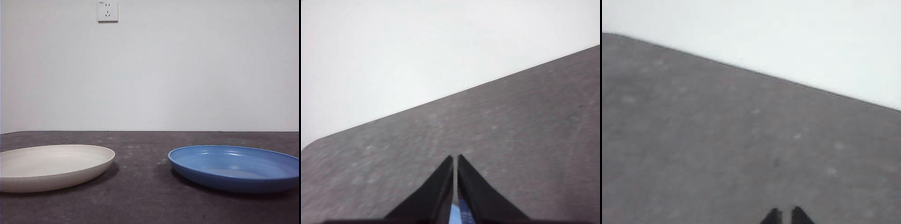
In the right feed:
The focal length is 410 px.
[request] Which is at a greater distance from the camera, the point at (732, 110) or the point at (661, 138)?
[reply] the point at (732, 110)
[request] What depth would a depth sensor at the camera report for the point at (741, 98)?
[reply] 65.7 cm
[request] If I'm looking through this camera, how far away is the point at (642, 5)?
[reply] 71.6 cm
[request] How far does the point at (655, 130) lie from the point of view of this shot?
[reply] 52.1 cm
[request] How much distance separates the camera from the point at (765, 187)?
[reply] 47.3 cm
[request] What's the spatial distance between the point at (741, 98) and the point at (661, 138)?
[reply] 18.2 cm
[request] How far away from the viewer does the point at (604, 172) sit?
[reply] 43.5 cm
